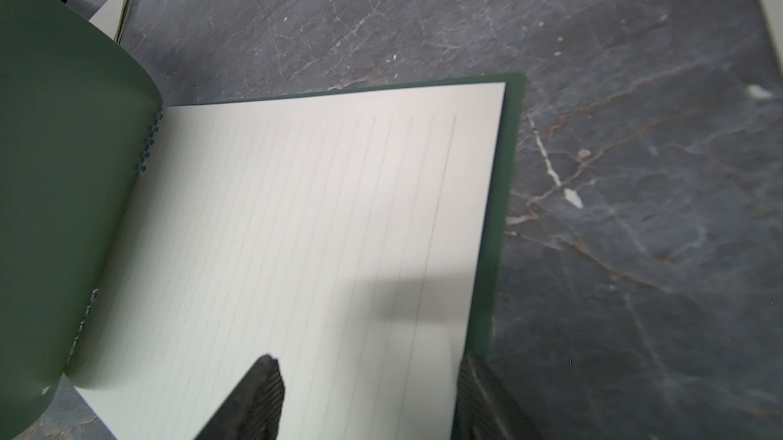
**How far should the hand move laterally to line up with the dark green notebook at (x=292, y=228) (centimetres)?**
3.6 cm to the left.

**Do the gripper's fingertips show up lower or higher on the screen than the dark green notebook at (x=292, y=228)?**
Lower.

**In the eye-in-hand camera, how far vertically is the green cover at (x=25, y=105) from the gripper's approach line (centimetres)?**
4.3 cm up.

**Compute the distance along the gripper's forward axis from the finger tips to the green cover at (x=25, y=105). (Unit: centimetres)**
Approx. 10.1 cm.

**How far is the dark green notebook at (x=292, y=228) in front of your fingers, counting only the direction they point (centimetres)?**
Approx. 6.7 cm.

